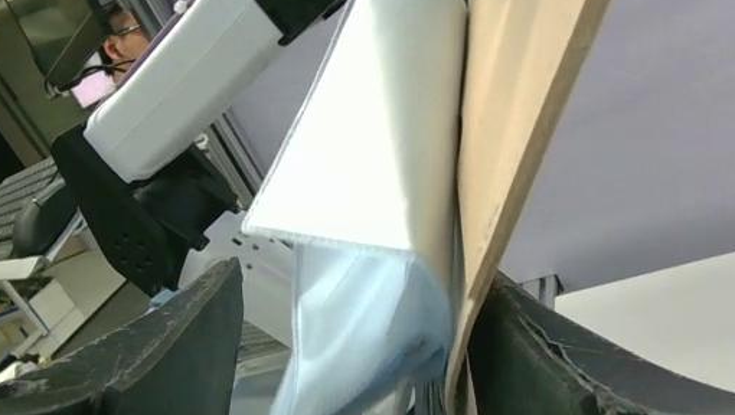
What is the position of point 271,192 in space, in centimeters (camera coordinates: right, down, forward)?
(-2.0, -0.3, 13.0)

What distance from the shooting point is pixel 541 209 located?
0.73 m

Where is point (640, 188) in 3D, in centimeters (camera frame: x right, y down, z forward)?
(29.7, -2.1, 68.2)

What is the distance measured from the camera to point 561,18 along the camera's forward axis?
0.288 ft

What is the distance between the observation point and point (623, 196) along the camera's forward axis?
0.69 m

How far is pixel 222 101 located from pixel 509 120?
30.4 centimetres

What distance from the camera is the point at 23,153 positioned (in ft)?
15.38

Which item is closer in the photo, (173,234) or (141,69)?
(141,69)

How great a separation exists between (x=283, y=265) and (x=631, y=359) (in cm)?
38.6

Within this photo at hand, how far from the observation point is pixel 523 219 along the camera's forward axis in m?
0.74

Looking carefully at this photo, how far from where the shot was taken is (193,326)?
0.334 ft

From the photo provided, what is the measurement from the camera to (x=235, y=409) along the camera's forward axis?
0.85 m

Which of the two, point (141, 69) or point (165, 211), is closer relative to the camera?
point (141, 69)

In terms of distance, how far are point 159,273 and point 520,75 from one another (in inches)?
15.41

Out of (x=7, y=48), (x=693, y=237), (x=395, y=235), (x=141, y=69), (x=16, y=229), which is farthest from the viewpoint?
(x=7, y=48)

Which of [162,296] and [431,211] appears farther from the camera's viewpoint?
[162,296]

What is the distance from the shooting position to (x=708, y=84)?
2.008 ft

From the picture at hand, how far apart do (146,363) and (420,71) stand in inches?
3.27

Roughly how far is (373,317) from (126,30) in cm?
68.8

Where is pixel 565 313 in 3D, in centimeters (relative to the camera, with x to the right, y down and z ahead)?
(21.7, 11.6, 68.8)

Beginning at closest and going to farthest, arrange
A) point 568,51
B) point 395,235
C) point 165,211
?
point 568,51
point 395,235
point 165,211

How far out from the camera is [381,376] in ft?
0.41

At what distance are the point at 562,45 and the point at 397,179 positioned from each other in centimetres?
4.5
